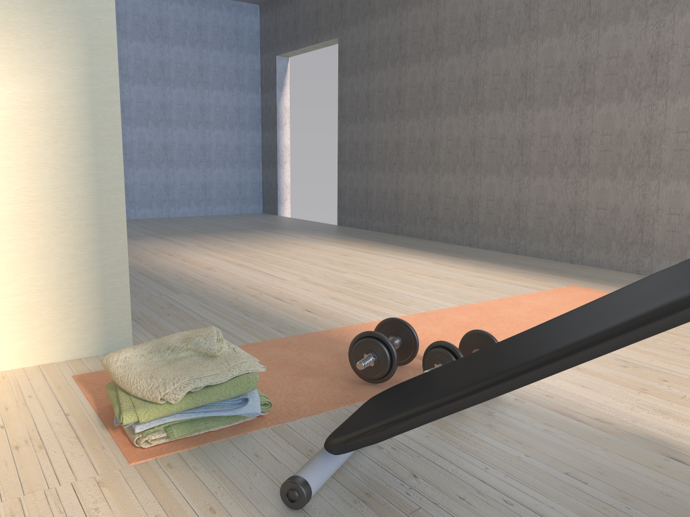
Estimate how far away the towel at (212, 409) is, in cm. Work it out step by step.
Edges: (136, 432), (260, 399)
Real span ≈ 36.7 cm
Span in pixels = √((260 − 136)² + (432 − 399)²) = 128 px
Focal length ≈ 600 px
Distance from the camera = focal length × real span / span in pixels = 600 × 36.7 / 128 = 172.0 cm
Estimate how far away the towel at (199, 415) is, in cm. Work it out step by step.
Edges: (114, 413), (272, 405)
Real span ≈ 46.1 cm
Span in pixels = √((272 − 114)² + (413 − 405)²) = 158 px
Distance from the camera = focal length × real span / span in pixels = 600 × 46.1 / 158 = 175.1 cm
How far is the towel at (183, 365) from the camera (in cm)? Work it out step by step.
Edges: (102, 359), (265, 370)
Real span ≈ 46.6 cm
Span in pixels = √((265 − 102)² + (370 − 359)²) = 163 px
Distance from the camera = focal length × real span / span in pixels = 600 × 46.6 / 163 = 171.5 cm
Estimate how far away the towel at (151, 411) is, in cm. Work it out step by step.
Edges: (107, 395), (257, 387)
Real span ≈ 42.3 cm
Span in pixels = √((257 − 107)² + (395 − 387)²) = 150 px
Distance from the camera = focal length × real span / span in pixels = 600 × 42.3 / 150 = 169.2 cm
